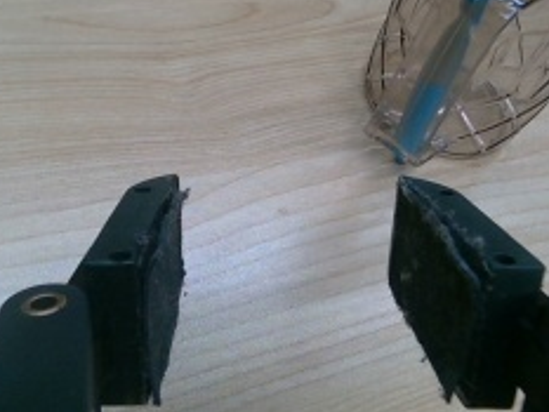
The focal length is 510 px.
**Compared with point [236, 57], is point [229, 370] farther from the camera?
(1) No
(2) Yes**
1

**the depth at point [491, 206]?
(1) 20.9 cm
(2) 38.8 cm**
1

**What's the camera depth reading for point [100, 114]?
(1) 11.8 cm
(2) 19.0 cm**
2

**What depth would a depth sensor at the camera report for point [74, 43]?
(1) 20.7 cm
(2) 36.2 cm**
1

**Estimate the camera's range to point [243, 116].
(1) 39.3 cm
(2) 20.6 cm**
2

**please estimate depth for point [378, 163]
(1) 20.8 cm
(2) 14.4 cm
(3) 30.2 cm
(4) 9.9 cm**
1

**Not the pixel distance, the real one: how far is point [243, 116] from point [229, 370]?
(1) 6.4 cm
(2) 10.1 cm**
2

